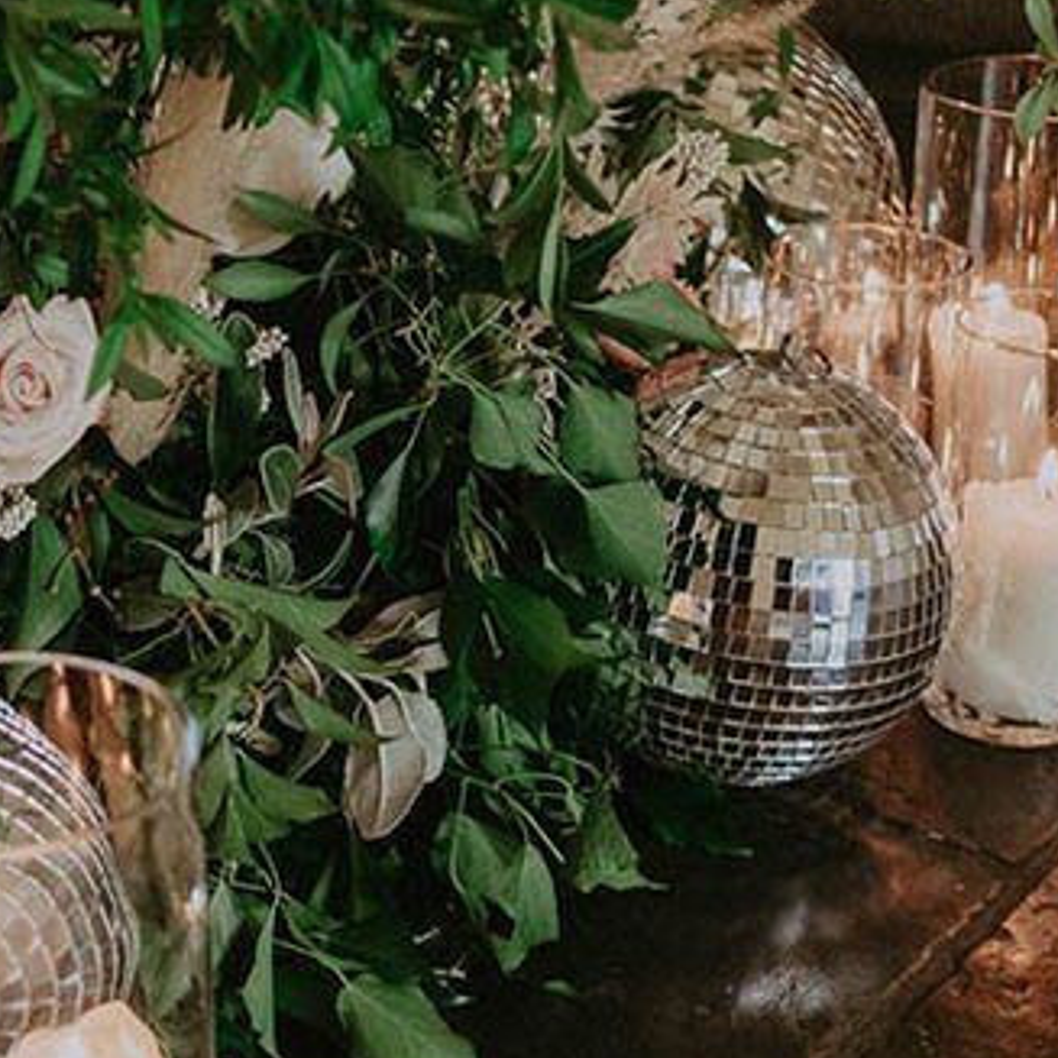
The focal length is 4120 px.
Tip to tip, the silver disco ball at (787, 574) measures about 0.17 m.
